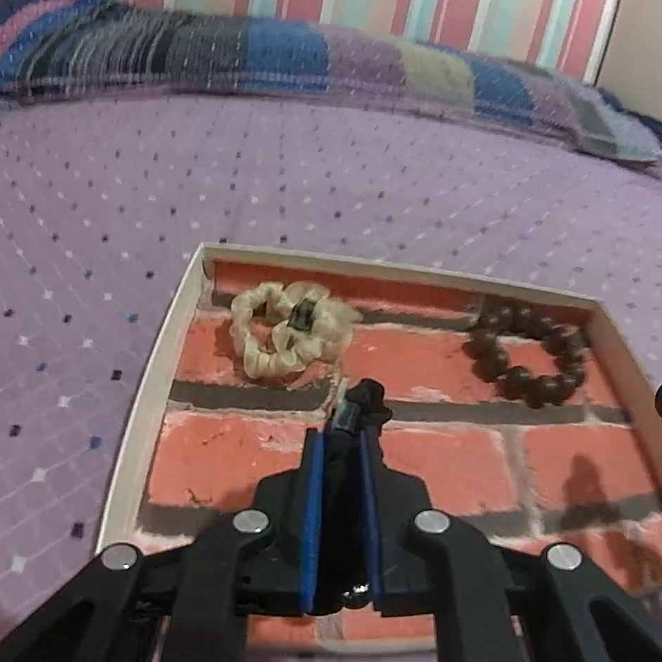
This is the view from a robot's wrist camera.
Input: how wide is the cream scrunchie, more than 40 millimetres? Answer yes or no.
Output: yes
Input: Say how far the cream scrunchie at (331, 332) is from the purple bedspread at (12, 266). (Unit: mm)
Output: approx. 281 millimetres
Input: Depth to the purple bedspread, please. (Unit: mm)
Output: approx. 290 millimetres
